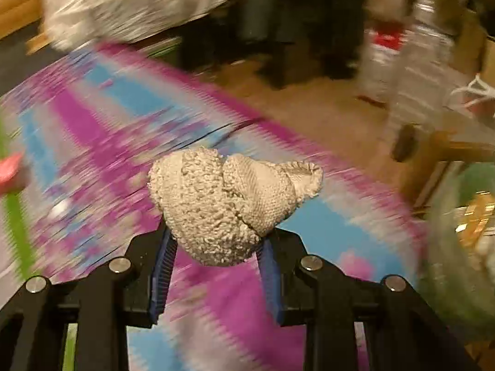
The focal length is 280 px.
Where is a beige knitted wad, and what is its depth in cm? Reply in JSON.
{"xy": [218, 205], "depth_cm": 8.7}
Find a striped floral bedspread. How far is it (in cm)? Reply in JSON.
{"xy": [218, 370], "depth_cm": 19.9}
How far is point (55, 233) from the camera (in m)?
0.331
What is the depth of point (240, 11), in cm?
115.3
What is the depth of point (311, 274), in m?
0.071
